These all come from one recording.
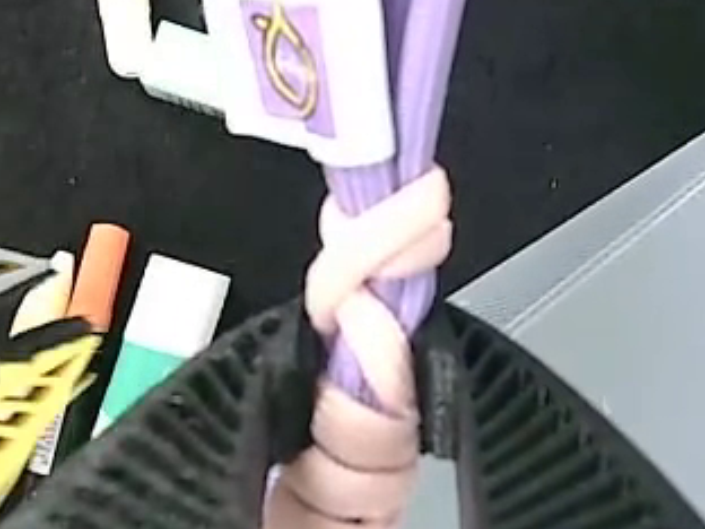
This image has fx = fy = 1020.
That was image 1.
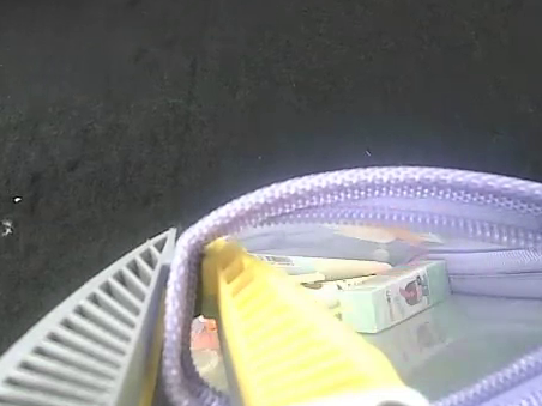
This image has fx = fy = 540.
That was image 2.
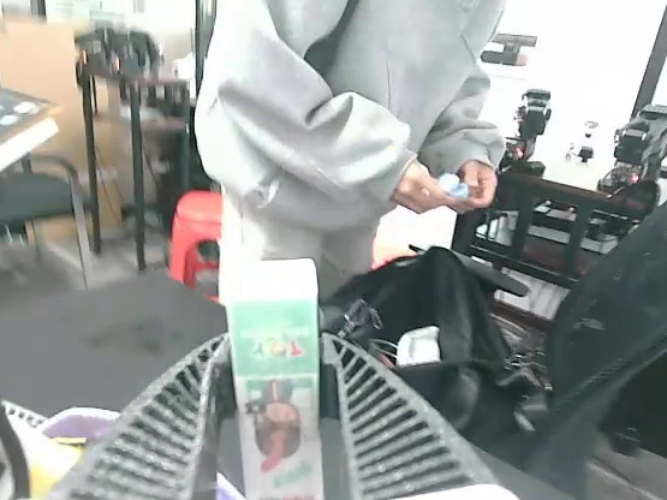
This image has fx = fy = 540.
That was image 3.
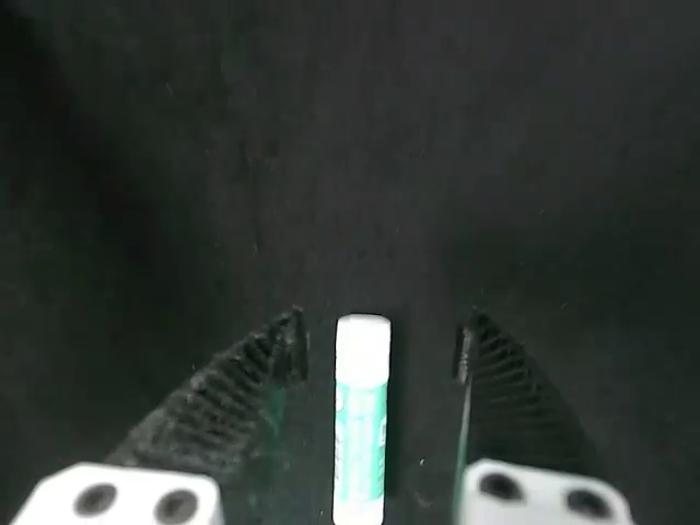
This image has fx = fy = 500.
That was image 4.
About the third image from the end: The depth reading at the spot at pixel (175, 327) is 4.5 inches.
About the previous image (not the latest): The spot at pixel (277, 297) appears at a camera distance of 4.7 inches.
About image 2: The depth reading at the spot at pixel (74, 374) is 3.5 inches.
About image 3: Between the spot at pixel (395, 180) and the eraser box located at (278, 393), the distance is 22.5 inches.
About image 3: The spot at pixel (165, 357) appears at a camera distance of 22.1 inches.
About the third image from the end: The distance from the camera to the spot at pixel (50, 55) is 12.4 inches.
